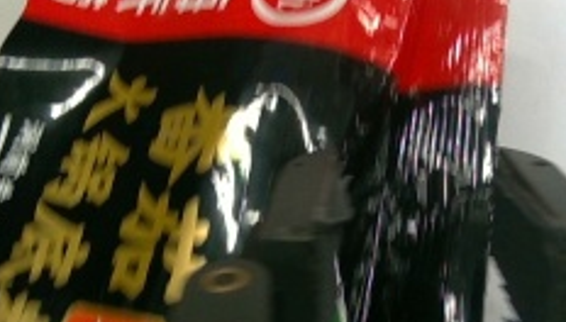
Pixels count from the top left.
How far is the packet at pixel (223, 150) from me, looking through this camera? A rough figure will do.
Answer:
approx. 11 centimetres
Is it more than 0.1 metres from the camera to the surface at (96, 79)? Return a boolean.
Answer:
true
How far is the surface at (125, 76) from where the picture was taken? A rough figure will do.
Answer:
approx. 14 centimetres
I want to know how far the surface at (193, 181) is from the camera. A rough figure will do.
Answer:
approx. 11 centimetres
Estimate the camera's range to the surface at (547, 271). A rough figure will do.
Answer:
approx. 7 centimetres
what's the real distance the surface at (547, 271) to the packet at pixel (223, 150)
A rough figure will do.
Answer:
approx. 7 centimetres
